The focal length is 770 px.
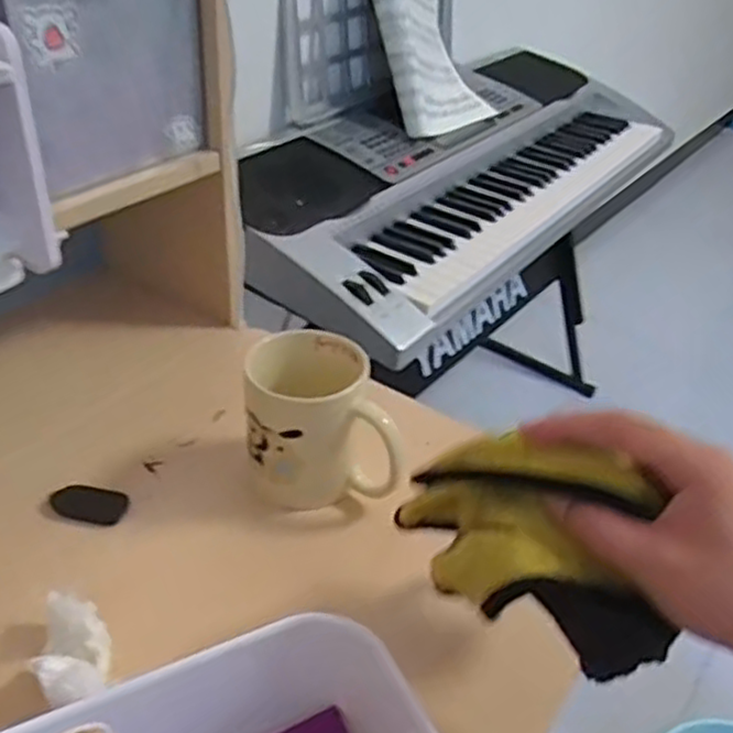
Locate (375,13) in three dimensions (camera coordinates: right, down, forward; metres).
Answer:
(0.014, -0.511, 1.110)

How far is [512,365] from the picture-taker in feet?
6.262

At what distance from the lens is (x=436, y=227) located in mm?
1041

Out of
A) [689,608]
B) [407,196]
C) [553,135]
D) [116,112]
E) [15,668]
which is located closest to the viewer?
[689,608]

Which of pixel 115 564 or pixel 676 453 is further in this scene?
pixel 115 564

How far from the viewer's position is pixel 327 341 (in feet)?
1.748

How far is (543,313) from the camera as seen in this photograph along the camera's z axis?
70.42 inches

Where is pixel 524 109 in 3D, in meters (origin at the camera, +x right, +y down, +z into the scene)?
(0.281, -0.457, 1.362)

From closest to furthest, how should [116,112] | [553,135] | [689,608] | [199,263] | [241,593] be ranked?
1. [689,608]
2. [241,593]
3. [116,112]
4. [199,263]
5. [553,135]

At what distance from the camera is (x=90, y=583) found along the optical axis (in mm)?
469

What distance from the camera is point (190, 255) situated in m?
0.681

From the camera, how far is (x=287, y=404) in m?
0.483

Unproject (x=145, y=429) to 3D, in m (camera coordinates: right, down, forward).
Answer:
(-0.168, 0.048, 0.582)

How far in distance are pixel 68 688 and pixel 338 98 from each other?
1005 millimetres

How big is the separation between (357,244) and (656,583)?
71.3 cm

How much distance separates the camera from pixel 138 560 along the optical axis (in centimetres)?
48.5

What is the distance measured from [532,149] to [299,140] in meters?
0.425

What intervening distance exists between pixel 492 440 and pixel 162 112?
379 mm

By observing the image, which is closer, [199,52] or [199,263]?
[199,52]

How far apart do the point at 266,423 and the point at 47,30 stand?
27.9 cm

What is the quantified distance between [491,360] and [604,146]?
703 millimetres

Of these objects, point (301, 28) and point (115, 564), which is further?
point (301, 28)

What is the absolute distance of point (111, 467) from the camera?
542mm
